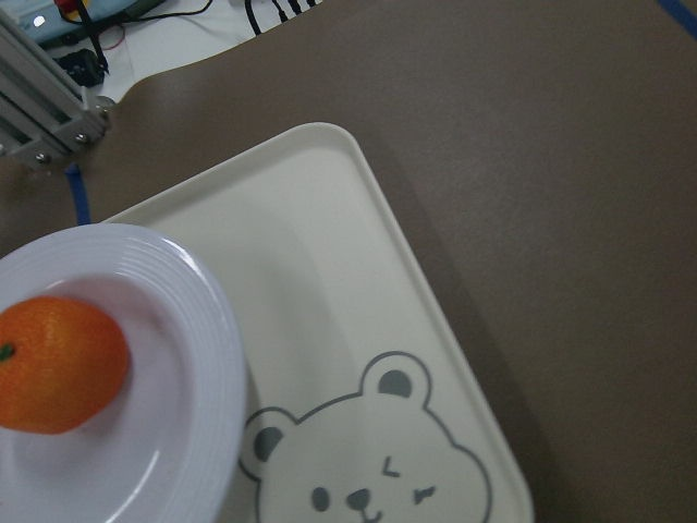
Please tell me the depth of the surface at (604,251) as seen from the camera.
9.5 in
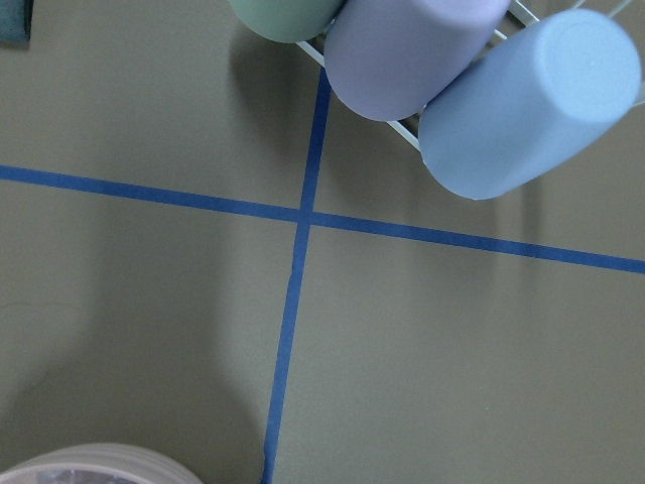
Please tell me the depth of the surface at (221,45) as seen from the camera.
13.7 in
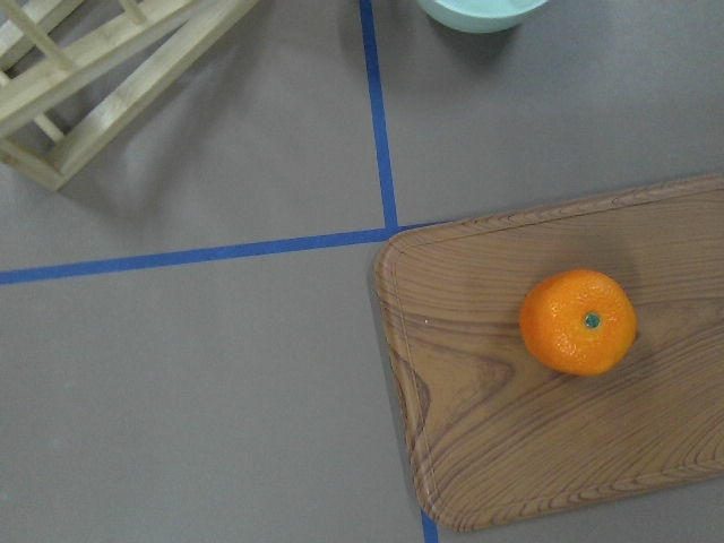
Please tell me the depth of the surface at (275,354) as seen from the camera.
15.5 in
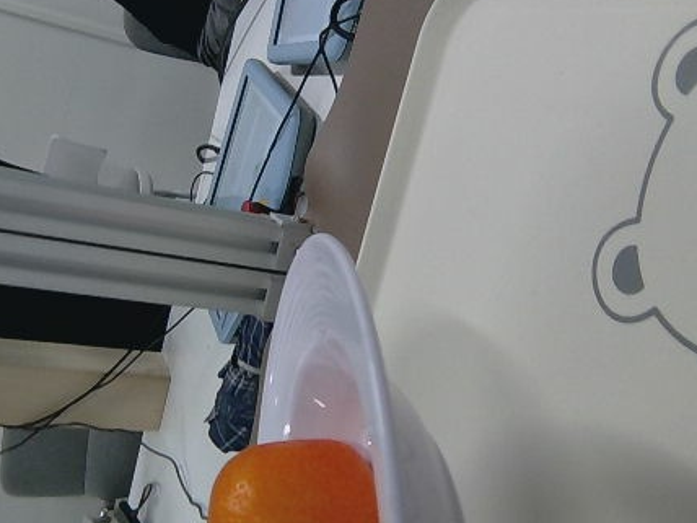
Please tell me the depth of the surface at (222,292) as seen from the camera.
19.2 in
